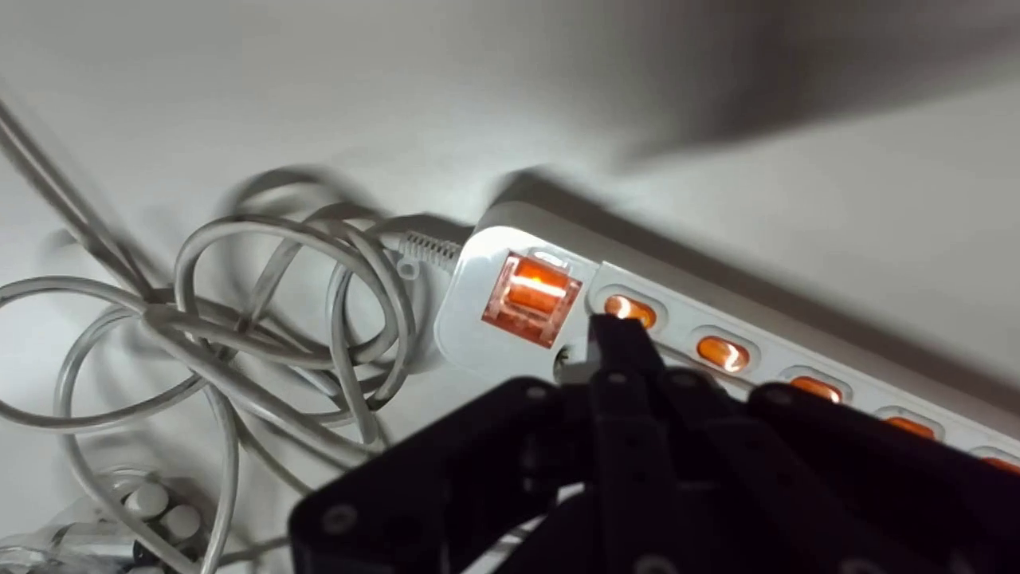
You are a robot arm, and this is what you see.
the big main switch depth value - 241 millimeters.
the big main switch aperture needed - 32 millimeters.
